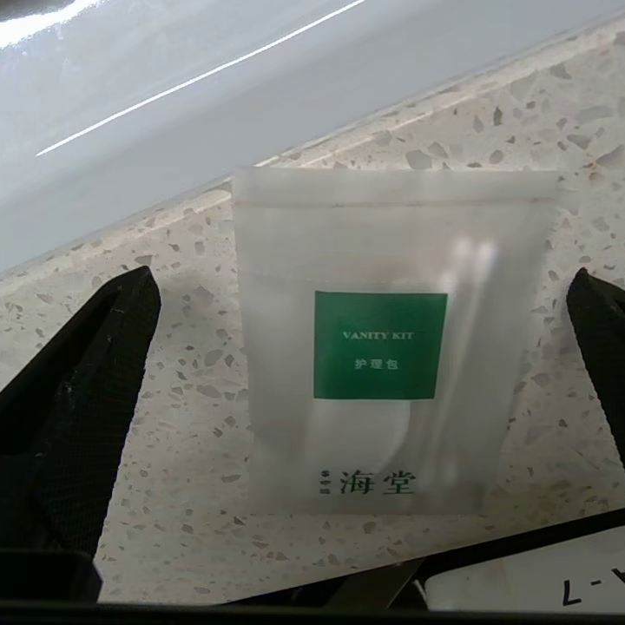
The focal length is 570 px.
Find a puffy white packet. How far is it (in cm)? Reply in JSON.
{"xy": [390, 257], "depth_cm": 12.5}
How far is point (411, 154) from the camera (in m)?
0.118
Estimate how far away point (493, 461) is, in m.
0.155
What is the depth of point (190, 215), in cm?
12.7
